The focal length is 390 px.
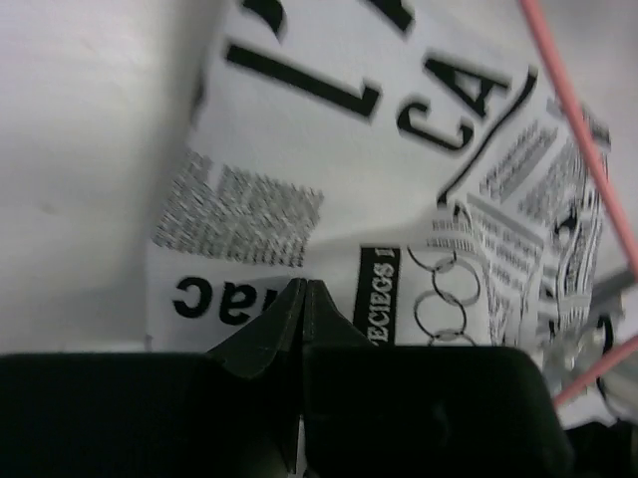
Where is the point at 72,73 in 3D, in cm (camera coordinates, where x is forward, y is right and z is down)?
(13.2, -8.6, -5.9)

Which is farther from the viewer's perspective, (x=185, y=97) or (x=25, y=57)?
(x=185, y=97)

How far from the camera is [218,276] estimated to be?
0.528 ft

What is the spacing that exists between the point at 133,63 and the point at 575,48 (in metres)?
0.34

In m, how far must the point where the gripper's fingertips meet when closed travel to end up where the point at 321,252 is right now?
0.04

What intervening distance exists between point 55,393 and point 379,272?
0.513 feet

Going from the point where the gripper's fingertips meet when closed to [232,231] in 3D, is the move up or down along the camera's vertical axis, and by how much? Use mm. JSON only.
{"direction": "up", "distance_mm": 22}

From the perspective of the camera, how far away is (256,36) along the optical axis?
157mm

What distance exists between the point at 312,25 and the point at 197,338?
143 millimetres

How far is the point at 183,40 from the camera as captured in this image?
0.15 meters

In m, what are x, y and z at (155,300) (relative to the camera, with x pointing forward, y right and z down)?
(0.152, -0.065, 0.022)

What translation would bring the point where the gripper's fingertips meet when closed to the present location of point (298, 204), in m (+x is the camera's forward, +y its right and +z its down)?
(0.026, -0.004, -0.034)

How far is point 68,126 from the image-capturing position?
0.443 feet

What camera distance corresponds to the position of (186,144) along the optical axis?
0.16 metres

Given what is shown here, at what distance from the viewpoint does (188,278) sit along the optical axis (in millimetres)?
155

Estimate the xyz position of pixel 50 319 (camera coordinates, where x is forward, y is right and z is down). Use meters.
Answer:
(0.144, -0.101, 0.028)

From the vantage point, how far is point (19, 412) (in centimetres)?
3.1

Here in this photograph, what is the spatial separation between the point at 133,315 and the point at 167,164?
6.3 cm

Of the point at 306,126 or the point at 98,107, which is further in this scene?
the point at 306,126

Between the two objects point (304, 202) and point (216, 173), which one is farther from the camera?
point (304, 202)

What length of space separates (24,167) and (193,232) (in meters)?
0.06

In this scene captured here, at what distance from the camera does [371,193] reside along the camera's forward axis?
0.642 feet

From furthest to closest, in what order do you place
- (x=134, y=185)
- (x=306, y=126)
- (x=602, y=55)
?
(x=602, y=55), (x=306, y=126), (x=134, y=185)

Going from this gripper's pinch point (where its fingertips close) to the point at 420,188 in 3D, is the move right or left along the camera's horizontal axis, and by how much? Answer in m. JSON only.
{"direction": "right", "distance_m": 0.060}

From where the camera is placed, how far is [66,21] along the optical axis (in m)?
0.13

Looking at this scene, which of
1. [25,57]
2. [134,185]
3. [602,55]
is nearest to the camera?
[25,57]

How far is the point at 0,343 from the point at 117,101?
3.79 inches
